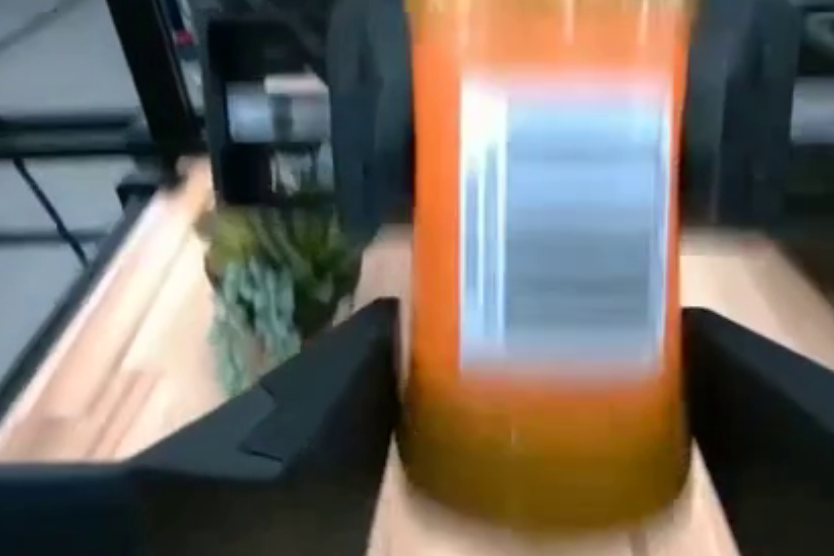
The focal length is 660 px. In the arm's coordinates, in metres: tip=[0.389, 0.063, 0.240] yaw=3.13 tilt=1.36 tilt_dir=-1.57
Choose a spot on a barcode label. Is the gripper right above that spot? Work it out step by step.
Barcode label: pixel (567, 141)
Spot straight below the gripper: (545, 331)
Error right in the picture ≈ 0.003 m
Error up in the picture ≈ -0.005 m, ignoring height (the point only appears above the landing spot because of the viewpoint)
Picture right, in the arm's axes = (cos(yaw), sin(yaw)) = (cos(3.13), sin(3.13)) = (-1.000, 0.012)
Picture up, in the arm's axes = (-sin(yaw), cos(yaw)) = (-0.012, -1.000)
Move = error right × picture right + error up × picture up = 0.003 × (-1.000, 0.012) + (-0.005) × (-0.012, -1.000) = (-0.003, 0.005) m
New position = tip + move = (0.389, 0.063) + (-0.003, 0.005) = (0.386, 0.068) m
Distance to move = √((-0.003)² + 0.005²) = 0.006 m
Lined up (within 0.02 m)? 0.006 < 0.02, so yes
